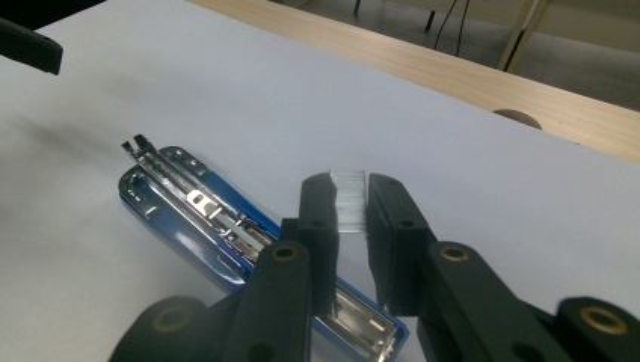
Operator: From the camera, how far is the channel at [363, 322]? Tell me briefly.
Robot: The range from the camera to the channel at [363, 322] is 14.5 cm.
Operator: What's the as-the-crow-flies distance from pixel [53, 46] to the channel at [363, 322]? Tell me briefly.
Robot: Straight-line distance, pixel [53, 46] to the channel at [363, 322]: 27.7 cm.
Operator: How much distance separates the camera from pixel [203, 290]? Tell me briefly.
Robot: In camera coordinates, pixel [203, 290] has a depth of 19.6 cm.
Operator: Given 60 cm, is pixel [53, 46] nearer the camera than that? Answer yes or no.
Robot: Yes.
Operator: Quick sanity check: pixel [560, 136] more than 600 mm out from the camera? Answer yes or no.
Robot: No.
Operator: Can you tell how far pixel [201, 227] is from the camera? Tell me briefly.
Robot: Pixel [201, 227] sits 19.8 cm from the camera.
